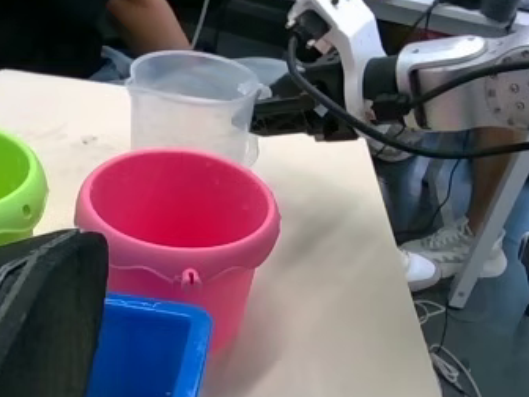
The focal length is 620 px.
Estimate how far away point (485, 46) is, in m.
0.39
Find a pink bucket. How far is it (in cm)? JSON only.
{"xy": [184, 218], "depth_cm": 37.9}
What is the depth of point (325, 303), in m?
0.43
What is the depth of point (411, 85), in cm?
40.4
